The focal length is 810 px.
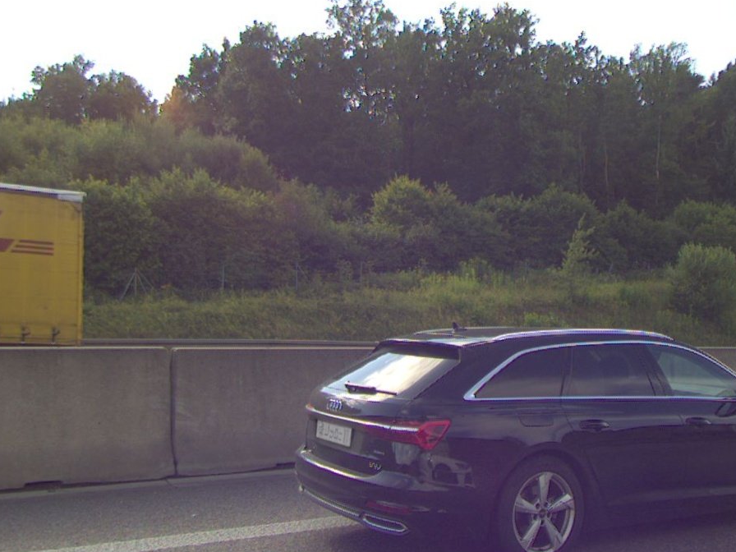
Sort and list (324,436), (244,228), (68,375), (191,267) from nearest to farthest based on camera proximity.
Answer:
(324,436) < (68,375) < (191,267) < (244,228)

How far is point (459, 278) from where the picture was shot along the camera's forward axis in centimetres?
4069

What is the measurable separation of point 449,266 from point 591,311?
30.7ft

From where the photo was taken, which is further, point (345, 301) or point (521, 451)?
point (345, 301)

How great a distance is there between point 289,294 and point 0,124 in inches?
1246

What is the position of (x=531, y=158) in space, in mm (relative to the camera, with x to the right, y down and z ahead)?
(14945, -10249, 73950)

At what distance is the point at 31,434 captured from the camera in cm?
709

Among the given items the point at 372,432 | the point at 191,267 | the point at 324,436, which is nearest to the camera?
the point at 372,432

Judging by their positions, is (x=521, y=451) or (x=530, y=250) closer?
(x=521, y=451)

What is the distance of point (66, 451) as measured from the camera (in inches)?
283

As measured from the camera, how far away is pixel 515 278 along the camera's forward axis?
4384 cm

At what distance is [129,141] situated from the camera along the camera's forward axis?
5836 centimetres

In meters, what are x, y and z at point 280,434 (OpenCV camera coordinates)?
(-0.55, 0.97, 5.12)

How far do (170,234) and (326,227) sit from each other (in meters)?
8.52

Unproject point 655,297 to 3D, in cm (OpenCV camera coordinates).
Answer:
(1624, 119, 4509)

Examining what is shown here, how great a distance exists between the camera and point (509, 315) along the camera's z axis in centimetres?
3705

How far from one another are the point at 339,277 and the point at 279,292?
669 centimetres

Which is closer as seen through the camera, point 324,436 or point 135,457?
point 324,436

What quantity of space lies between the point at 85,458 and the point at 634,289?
4111 cm

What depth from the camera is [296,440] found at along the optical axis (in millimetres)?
5008

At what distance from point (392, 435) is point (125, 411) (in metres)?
3.84

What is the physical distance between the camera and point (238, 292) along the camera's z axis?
110 feet

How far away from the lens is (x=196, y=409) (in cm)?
786
